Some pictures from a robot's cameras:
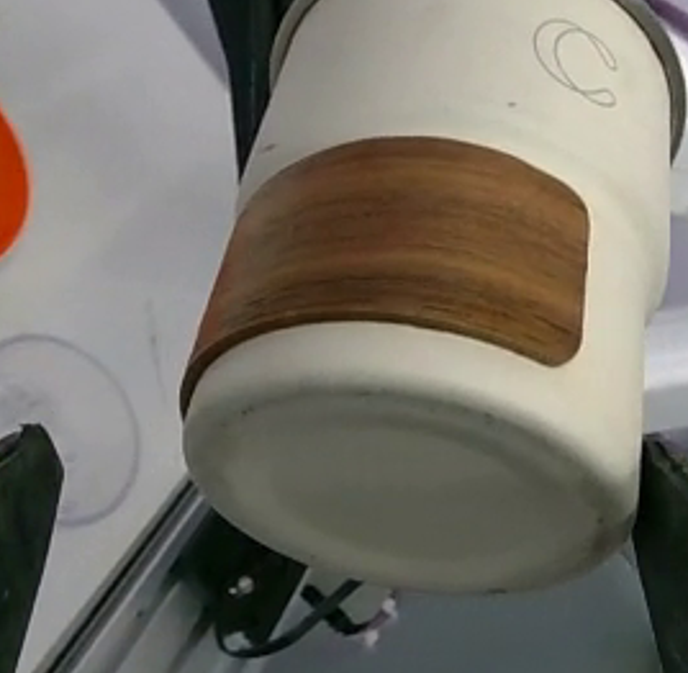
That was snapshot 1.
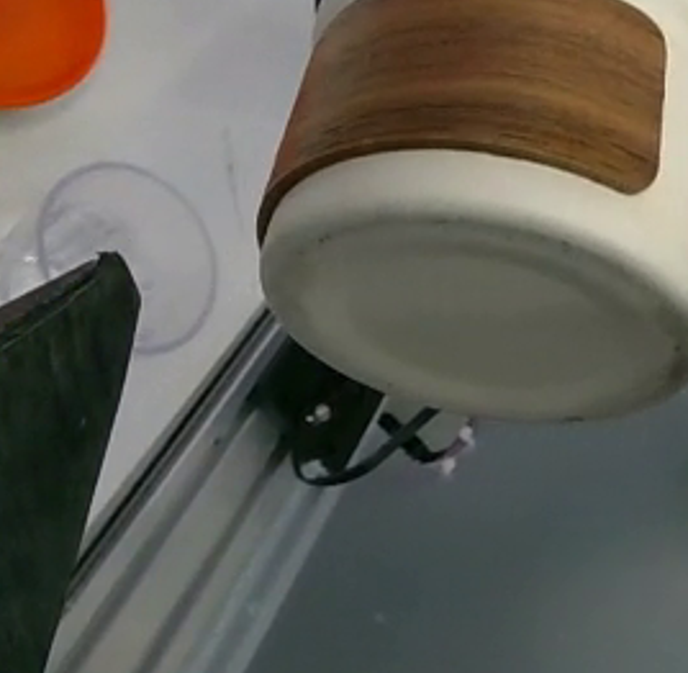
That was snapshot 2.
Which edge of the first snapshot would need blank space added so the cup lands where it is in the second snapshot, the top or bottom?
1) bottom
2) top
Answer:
1)
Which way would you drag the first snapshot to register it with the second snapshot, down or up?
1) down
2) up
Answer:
2)
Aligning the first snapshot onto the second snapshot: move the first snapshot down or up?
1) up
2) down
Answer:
1)
